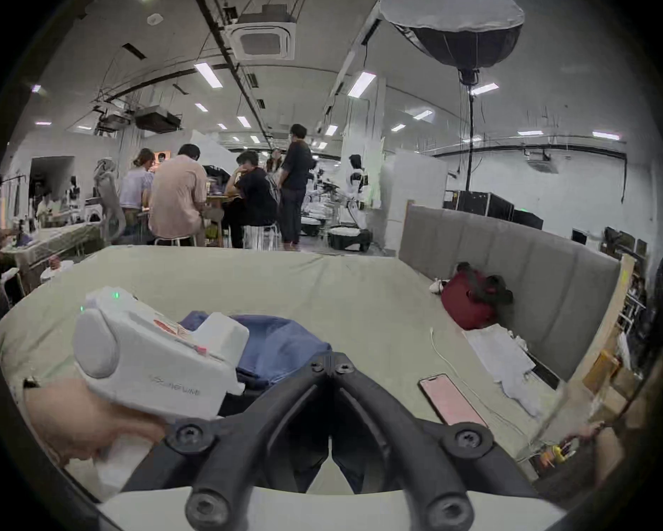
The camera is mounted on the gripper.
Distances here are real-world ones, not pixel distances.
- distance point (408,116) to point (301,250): 6.28 meters
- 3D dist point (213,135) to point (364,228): 7.09 meters
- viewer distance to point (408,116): 5.40 meters
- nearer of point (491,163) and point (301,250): point (301,250)
